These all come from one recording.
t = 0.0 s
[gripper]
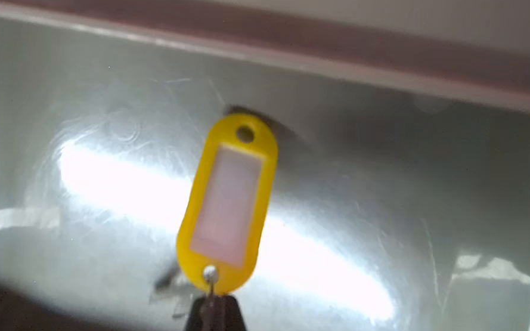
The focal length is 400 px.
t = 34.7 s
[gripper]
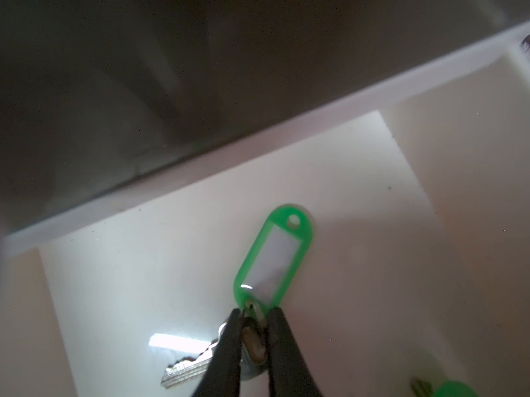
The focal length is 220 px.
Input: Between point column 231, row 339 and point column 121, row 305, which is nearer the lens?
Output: point column 231, row 339
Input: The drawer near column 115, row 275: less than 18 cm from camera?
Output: yes
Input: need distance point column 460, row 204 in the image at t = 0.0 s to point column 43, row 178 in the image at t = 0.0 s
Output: 14.0 cm
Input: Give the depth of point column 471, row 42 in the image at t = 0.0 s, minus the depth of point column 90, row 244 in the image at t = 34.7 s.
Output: -4.3 cm
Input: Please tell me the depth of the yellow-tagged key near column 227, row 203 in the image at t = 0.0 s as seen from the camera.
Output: 12.4 cm
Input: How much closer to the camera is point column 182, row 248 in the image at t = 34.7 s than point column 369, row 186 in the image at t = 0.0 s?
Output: 2.4 cm
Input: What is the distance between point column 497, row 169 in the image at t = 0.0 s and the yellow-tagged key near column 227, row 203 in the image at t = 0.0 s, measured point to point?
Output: 8.4 cm
